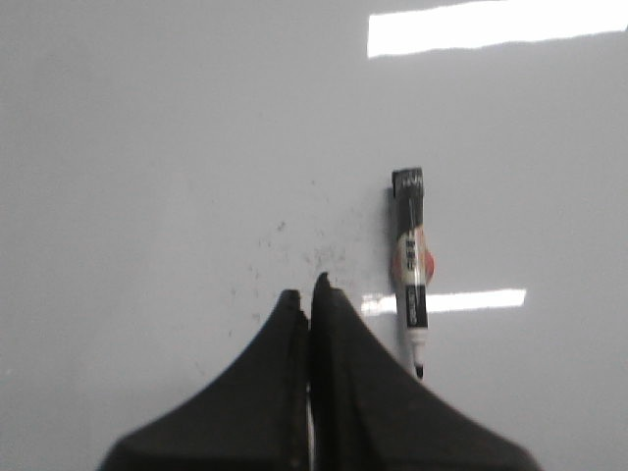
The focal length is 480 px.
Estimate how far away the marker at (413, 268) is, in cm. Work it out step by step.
True size ≈ 13.3 cm
Edge pixels: (412, 169), (414, 365)
Apparent size = √((414 - 412)² + (365 - 169)²) = 196 px
Distance = focal length · true size / apparent size = 480 · 13.3 / 196 = 32.6 cm
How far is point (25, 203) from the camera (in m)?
0.370
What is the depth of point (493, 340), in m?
0.338
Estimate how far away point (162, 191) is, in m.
0.370
